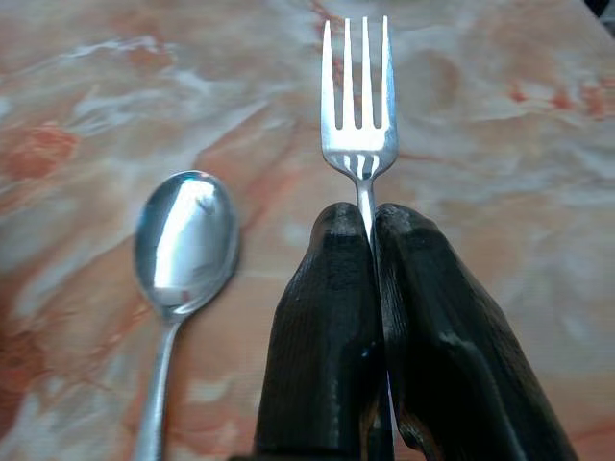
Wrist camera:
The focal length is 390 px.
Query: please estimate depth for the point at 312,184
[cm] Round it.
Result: About 18 cm.
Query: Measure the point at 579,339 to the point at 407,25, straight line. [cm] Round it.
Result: About 24 cm.
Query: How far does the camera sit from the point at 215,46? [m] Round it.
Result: About 0.26 m.
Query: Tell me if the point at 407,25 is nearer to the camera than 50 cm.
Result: Yes.
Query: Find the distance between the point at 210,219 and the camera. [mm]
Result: About 141 mm.
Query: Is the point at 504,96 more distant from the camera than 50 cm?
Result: No.
